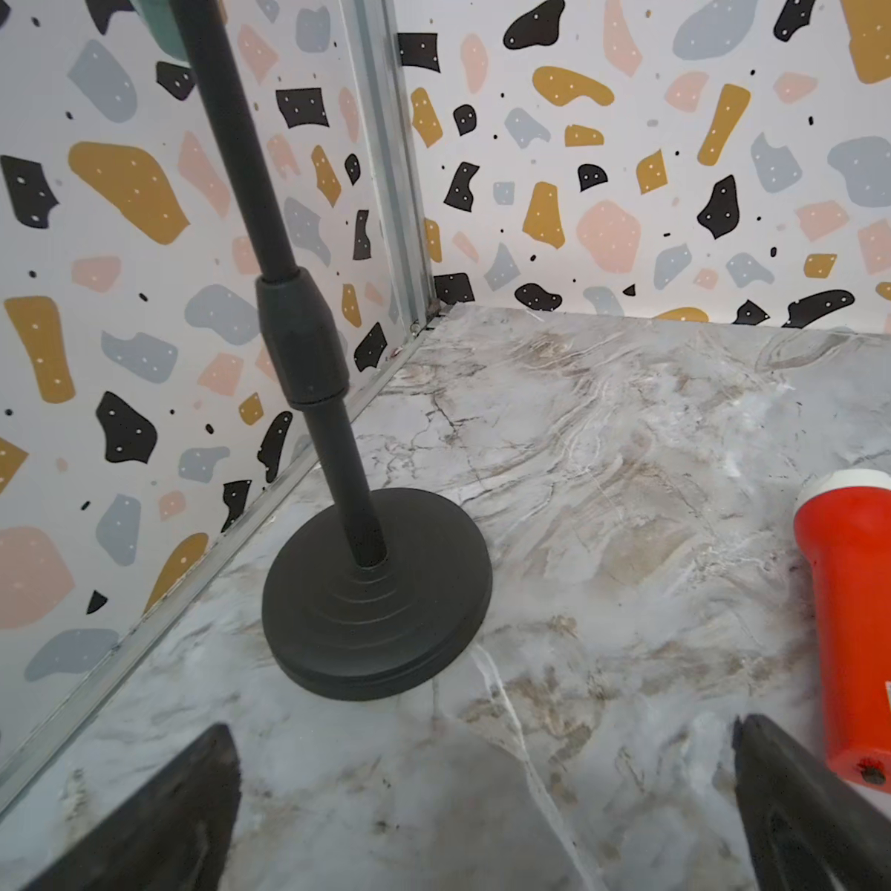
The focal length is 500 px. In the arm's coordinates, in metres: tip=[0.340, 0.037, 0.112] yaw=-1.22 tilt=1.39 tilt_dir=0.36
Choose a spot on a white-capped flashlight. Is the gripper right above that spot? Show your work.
White-capped flashlight: at (876, 625)
Spot straight below the gripper: below the image
Error right in the image ≈ 0.137 m
Error up in the image ≈ 0.065 m
Image right, in the arm's axes = (cos(yaw), sin(yaw)) = (cos(-1.22), sin(-1.22)) = (0.344, -0.939)
Image up, in the arm's axes = (-sin(yaw), cos(yaw)) = (0.939, 0.344)
Move = error right · image right + error up · image up = 0.137 · (0.344, -0.939) + 0.065 · (0.939, 0.344) = (0.108, -0.106) m
New position = tip + move = (0.340, 0.037) + (0.108, -0.106) = (0.448, -0.069) m
Distance to move = √(0.108² + (-0.106)²) = 0.151 m
Lined up (within 0.02 m)? 0.151 ≥ 0.02, so no
